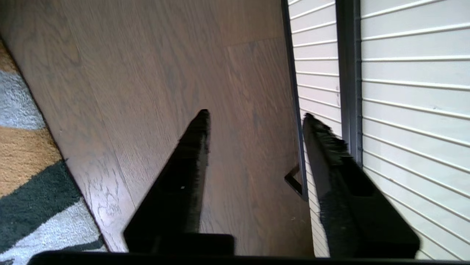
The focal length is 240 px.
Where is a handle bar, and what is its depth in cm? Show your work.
Position in the image: (349, 73)
Endpoints: (340, 83), (361, 82)
Size in the image = sqrt((361 - 340)^2 + (83 - 82)^2) = 21 px
True size: about 2.3 cm
Depth = focal length * true size / size in the image = 240 * 2.3 / 21 = 26.3 cm
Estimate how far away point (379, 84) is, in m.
0.241
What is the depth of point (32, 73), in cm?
40.9
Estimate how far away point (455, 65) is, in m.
0.174
